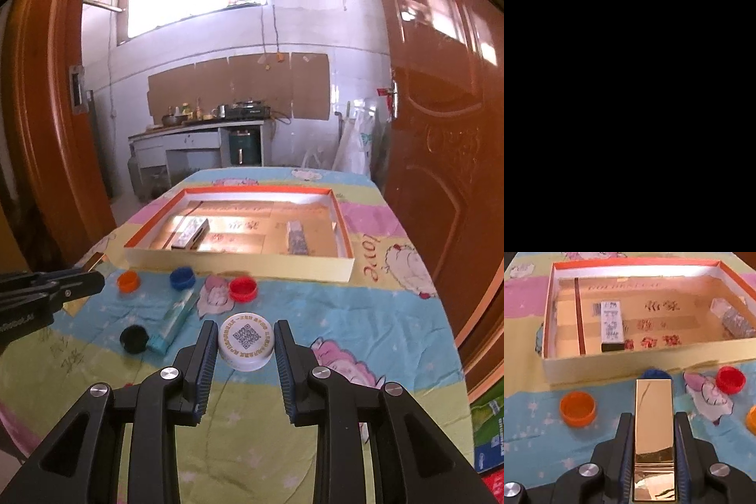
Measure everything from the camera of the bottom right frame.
- depth to the gold box at (654,430): 113mm.
- depth to the open tray at (670,361): 251mm.
- depth to the red cap at (731,379): 251mm.
- depth to the spot at pixel (573,350): 275mm.
- depth to the spot at pixel (650,363): 248mm.
- depth to the spot at pixel (661,314): 325mm.
